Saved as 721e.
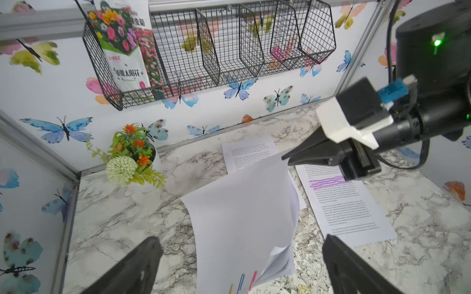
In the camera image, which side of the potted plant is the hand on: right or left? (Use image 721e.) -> right
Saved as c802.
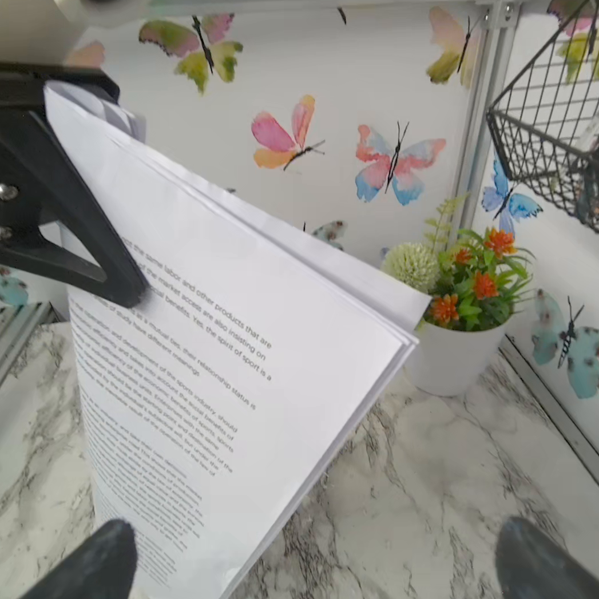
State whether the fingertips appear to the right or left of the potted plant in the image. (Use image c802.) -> left
